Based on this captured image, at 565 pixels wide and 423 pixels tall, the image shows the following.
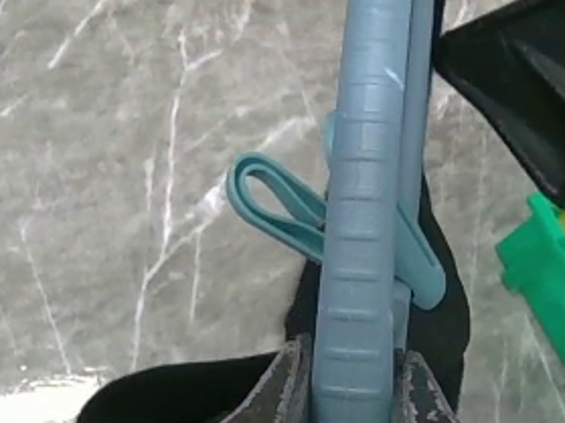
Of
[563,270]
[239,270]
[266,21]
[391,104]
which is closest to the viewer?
[391,104]

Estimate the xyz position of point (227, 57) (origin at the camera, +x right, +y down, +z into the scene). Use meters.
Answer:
(-0.035, -0.103, 0.555)

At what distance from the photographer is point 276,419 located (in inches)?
4.12

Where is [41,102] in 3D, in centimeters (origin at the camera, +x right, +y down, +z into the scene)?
(-14.6, -6.6, 51.7)

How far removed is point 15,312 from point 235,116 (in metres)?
0.184

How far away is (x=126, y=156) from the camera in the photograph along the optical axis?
51.3cm

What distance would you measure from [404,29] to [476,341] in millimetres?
400

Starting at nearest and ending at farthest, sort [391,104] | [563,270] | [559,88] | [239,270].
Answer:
1. [391,104]
2. [559,88]
3. [563,270]
4. [239,270]

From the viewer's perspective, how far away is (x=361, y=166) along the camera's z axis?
0.132 metres

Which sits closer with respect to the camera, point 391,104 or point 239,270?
point 391,104

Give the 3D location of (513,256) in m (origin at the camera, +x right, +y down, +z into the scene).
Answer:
(0.154, 0.029, 0.513)

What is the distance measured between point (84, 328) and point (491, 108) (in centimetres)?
30.6

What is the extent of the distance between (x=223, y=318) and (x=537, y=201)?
20.3 cm

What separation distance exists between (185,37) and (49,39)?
0.278ft

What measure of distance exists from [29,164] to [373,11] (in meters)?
0.395

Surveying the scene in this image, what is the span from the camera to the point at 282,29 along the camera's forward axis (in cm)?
57.2

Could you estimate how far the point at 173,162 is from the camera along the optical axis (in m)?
0.517

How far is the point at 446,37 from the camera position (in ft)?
0.812

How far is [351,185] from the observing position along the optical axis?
0.431ft

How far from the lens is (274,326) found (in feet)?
1.602

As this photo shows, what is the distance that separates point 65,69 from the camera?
52.8 centimetres

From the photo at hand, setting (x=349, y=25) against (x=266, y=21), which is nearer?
(x=349, y=25)
